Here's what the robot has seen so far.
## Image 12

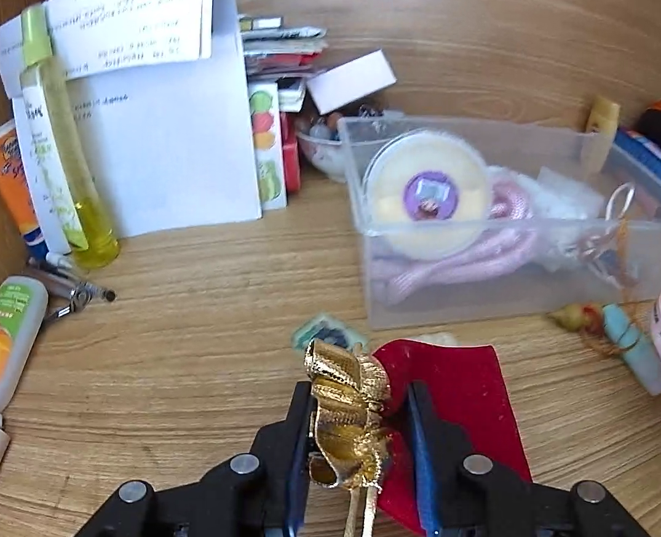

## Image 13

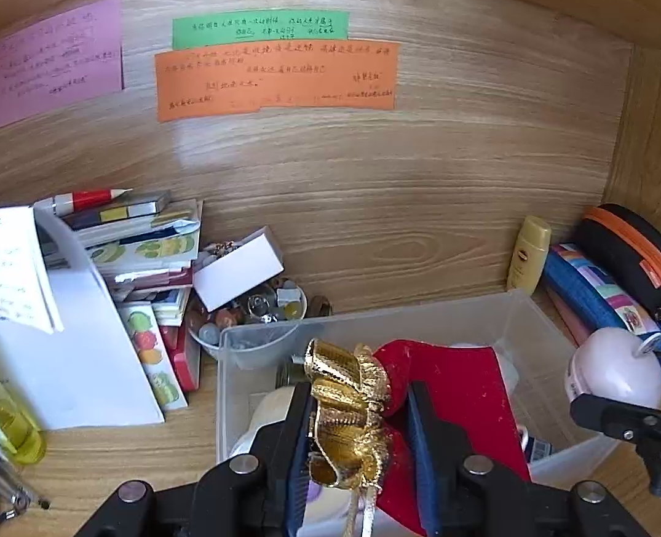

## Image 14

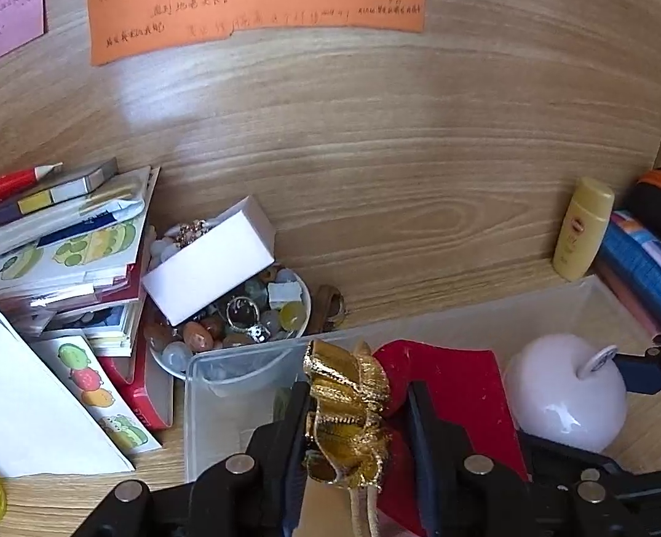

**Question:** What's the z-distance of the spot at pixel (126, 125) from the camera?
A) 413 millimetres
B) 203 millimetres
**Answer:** B) 203 millimetres

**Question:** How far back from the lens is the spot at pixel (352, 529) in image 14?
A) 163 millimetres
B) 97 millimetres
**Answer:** B) 97 millimetres

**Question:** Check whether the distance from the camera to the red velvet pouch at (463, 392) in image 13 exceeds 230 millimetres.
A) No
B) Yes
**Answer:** A) No

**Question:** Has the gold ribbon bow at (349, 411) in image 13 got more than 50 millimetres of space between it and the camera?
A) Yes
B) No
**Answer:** A) Yes

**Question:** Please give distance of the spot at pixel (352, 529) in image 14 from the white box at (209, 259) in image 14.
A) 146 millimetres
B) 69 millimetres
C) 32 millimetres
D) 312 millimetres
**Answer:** A) 146 millimetres

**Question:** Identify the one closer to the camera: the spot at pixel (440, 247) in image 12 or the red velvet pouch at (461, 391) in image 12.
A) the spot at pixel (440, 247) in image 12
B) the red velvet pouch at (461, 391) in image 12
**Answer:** B) the red velvet pouch at (461, 391) in image 12

